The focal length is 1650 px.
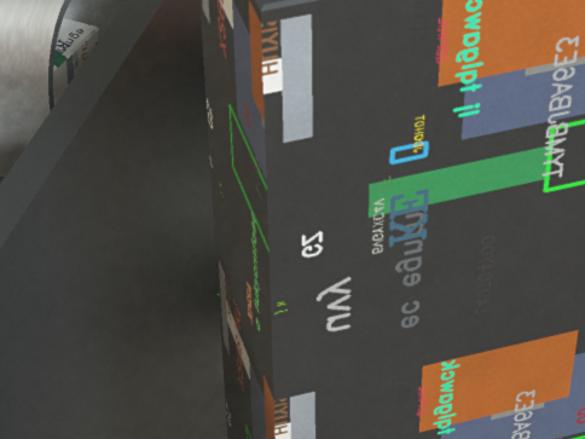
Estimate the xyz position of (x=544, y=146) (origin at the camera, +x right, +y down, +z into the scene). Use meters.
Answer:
(0.052, -0.015, 0.346)

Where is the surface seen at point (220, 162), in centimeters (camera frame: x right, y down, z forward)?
(-1.6, -1.3, 37.7)

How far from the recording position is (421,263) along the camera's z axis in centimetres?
35.9

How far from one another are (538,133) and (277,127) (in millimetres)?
58

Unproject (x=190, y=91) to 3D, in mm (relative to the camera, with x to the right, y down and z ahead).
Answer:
(-30, -38, 491)

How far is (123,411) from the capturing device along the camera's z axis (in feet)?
1.614

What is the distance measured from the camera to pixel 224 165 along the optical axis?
373mm

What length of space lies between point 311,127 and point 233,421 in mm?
139

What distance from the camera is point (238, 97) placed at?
0.339 meters

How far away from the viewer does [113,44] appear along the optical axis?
0.438 meters

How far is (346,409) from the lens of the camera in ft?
1.259

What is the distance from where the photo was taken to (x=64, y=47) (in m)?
0.535

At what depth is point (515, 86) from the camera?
0.333m

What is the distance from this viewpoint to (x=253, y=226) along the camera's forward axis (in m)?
0.354
